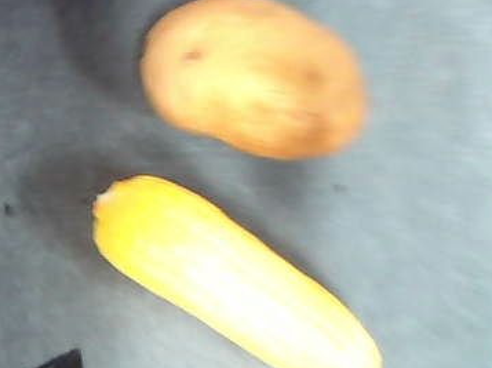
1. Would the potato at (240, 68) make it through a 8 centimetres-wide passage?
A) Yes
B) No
A
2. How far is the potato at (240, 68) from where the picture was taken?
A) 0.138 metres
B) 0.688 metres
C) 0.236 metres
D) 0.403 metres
C
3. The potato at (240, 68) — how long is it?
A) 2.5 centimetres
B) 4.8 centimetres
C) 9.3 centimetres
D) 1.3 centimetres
C
